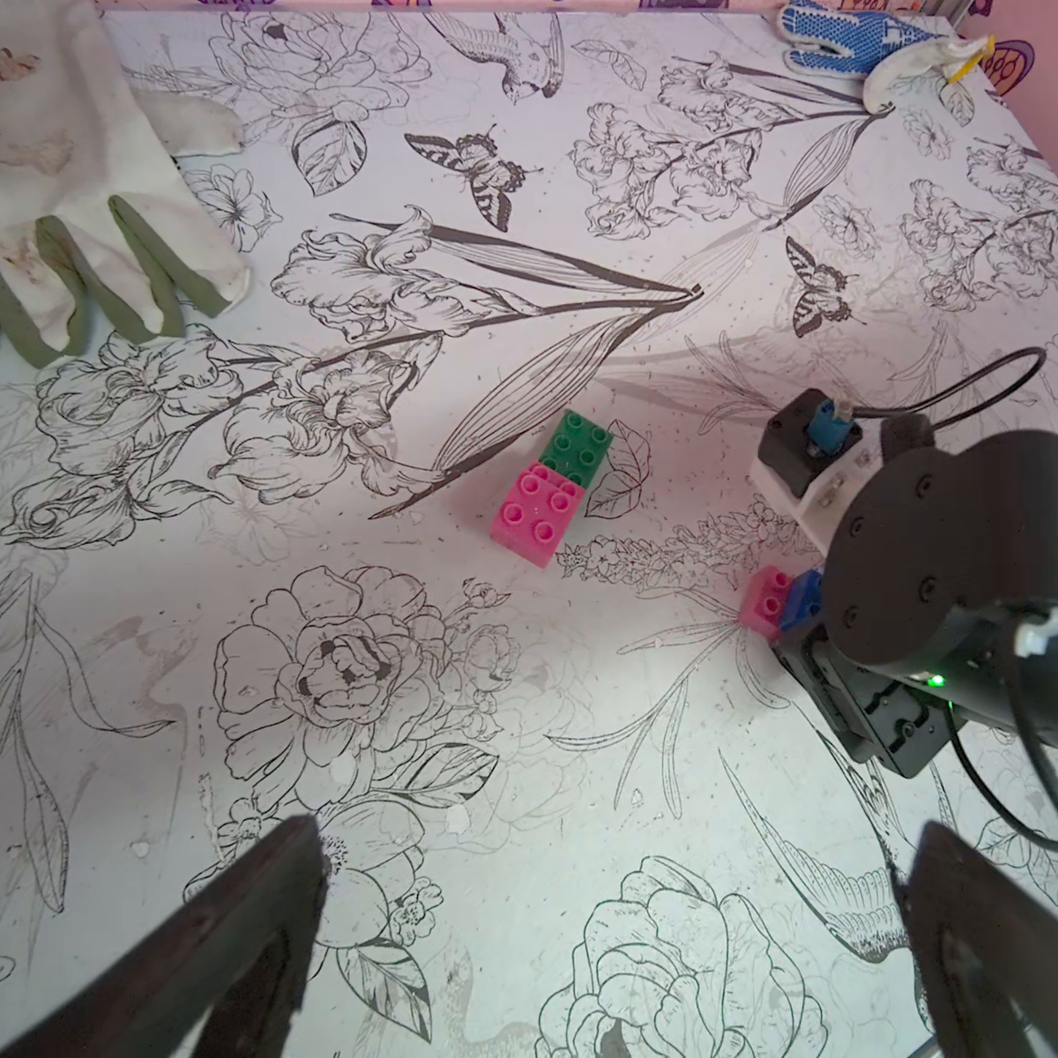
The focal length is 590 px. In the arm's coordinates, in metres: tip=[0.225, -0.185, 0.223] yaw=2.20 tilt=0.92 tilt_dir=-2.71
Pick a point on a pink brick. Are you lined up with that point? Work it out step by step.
Pink brick: at (542, 515)
Where the gripper would land if lowered vertically: (505, 822)
Gap right in the picture: about 0.003 m
Gap up in the picture: about 0.124 m
Picture right, in the arm's axes = (cos(yaw), sin(yaw)) = (cos(2.20), sin(2.20)) = (-0.589, 0.808)
Picture up, in the arm's axes = (-sin(yaw), cos(yaw)) = (-0.808, -0.589)
Move = gap right * picture right + gap up * picture up = 0.003 * (-0.589, 0.808) + 0.124 * (-0.808, -0.589) = (-0.102, -0.071) m
Target = tip + move = (0.225, -0.185) + (-0.102, -0.071) = (0.123, -0.256) m
Distance to move = sqrt((-0.102)^2 + (-0.071)^2) = 0.124 m
Lined up (within 0.02 m)? 0.124 >= 0.02, so no
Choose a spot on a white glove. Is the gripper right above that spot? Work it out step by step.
White glove: at (28, 185)
Where the gripper would land if lowered vertically: (505, 822)
Gap right in the picture: about -0.280 m
Gap up in the picture: about 0.294 m
Picture right, in the arm's axes = (cos(yaw), sin(yaw)) = (cos(2.20), sin(2.20)) = (-0.589, 0.808)
Picture up, in the arm's axes = (-sin(yaw), cos(yaw)) = (-0.808, -0.589)
Move = gap right * picture right + gap up * picture up = -0.280 * (-0.589, 0.808) + 0.294 * (-0.808, -0.589) = (-0.073, -0.399) m
Target = tip + move = (0.225, -0.185) + (-0.073, -0.399) = (0.152, -0.584) m
Distance to move = sqrt((-0.073)^2 + (-0.399)^2) = 0.406 m
Lined up (within 0.02 m)? 0.406 >= 0.02, so no
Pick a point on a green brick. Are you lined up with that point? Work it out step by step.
Green brick: at (578, 448)
Where the gripper would land if lowered vertically: (505, 822)
Gap right in the picture: about 0.025 m
Gap up in the picture: about 0.179 m
Picture right, in the arm's axes = (cos(yaw), sin(yaw)) = (cos(2.20), sin(2.20)) = (-0.589, 0.808)
Picture up, in the arm's axes = (-sin(yaw), cos(yaw)) = (-0.808, -0.589)
Move = gap right * picture right + gap up * picture up = 0.025 * (-0.589, 0.808) + 0.179 * (-0.808, -0.589) = (-0.159, -0.085) m
Target = tip + move = (0.225, -0.185) + (-0.159, -0.085) = (0.066, -0.270) m
Distance to move = sqrt((-0.159)^2 + (-0.085)^2) = 0.180 m
Lined up (within 0.02 m)? 0.180 >= 0.02, so no
